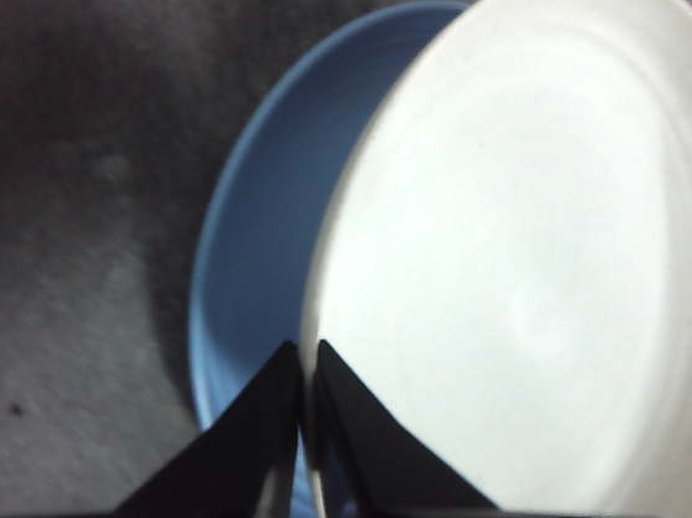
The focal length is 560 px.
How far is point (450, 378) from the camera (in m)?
0.154
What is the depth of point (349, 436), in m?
0.083
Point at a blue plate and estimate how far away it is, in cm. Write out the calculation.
Position in the image: (262, 247)
Edge pixels: (192, 387), (383, 10)
Size in pixels = √((383 − 192)² + (387 − 10)²) = 423 px
Physical size ≈ 13.9 cm
Distance = focal length × physical size ÷ size in pixels = 560 × 13.9 ÷ 423 = 18.4 cm
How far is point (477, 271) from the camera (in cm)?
15.7
